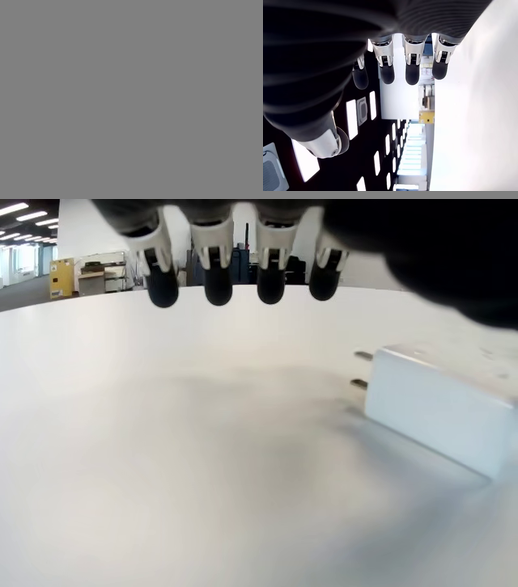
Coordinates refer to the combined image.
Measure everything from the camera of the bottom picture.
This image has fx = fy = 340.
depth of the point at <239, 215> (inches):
245.7
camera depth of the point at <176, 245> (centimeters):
631.4
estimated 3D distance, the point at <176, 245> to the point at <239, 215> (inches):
56.0
